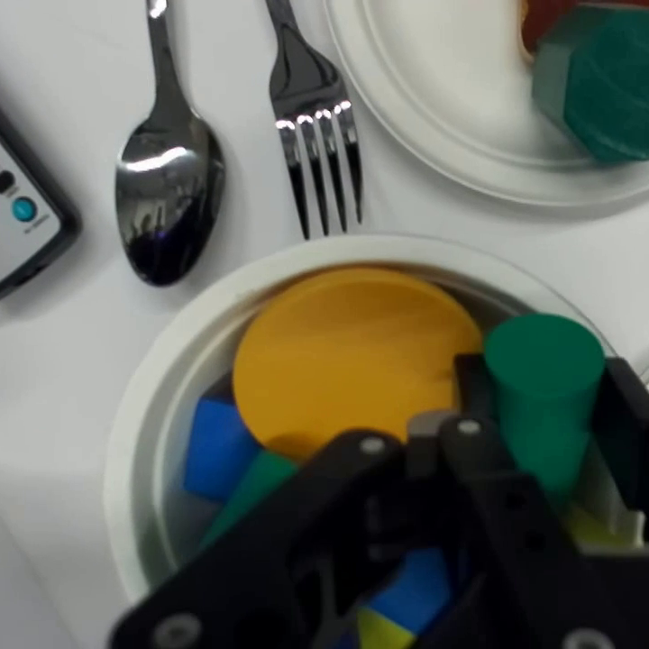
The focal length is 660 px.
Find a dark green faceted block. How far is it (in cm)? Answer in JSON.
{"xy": [630, 85], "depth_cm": 16.8}
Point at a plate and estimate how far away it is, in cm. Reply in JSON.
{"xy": [440, 118], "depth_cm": 21.1}
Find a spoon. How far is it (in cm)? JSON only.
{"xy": [171, 188], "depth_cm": 20.4}
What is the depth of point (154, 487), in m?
0.190
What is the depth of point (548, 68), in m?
0.188
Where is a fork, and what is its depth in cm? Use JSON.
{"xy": [314, 118], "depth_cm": 21.5}
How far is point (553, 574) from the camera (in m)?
0.081
